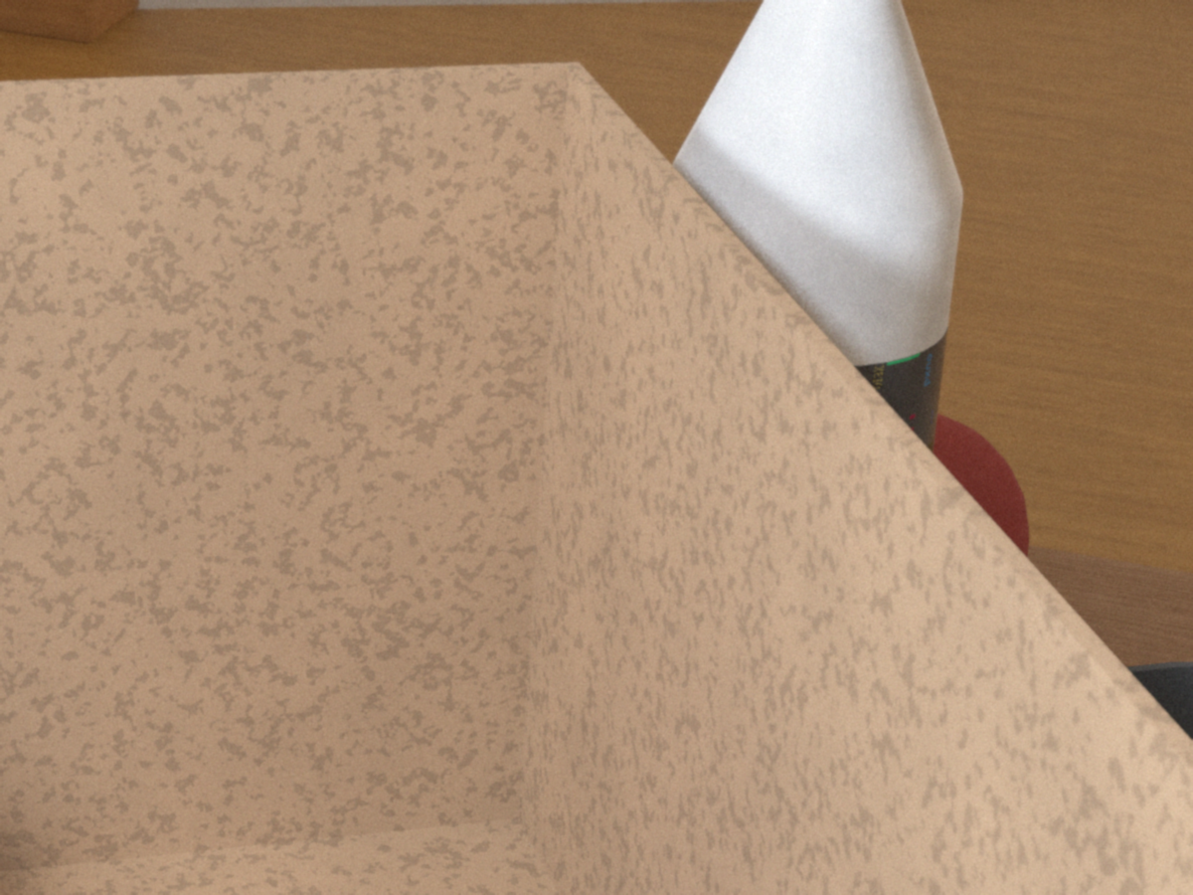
From the viewpoint, the point at (438, 58) is farther than the point at (177, 417) by approximately 323.6 cm.
The point at (1031, 259) is at a depth of 359.5 cm.
The distance between the camera and the point at (142, 389) comes out to 83.6 cm.
The z-distance from the camera to the point at (25, 159) is 80.1 cm.
The camera sees the point at (444, 258) at a depth of 84.5 cm.
